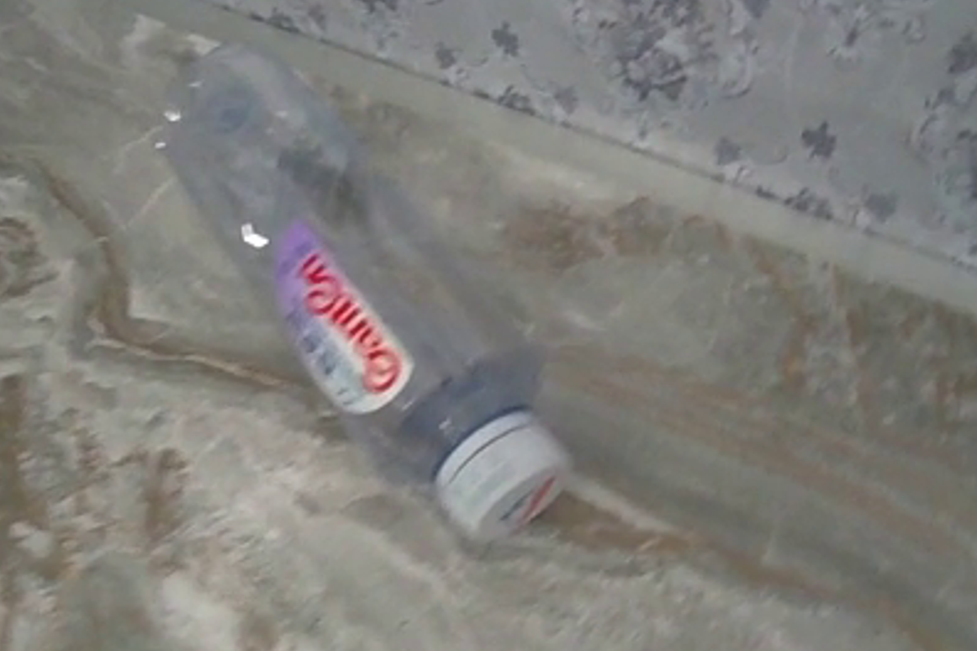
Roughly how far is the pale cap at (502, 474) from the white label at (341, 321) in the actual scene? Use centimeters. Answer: 5.8
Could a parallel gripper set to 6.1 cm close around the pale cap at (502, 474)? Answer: Yes
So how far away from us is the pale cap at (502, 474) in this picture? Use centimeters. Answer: 23.8
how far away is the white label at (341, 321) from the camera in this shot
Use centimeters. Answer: 25.6
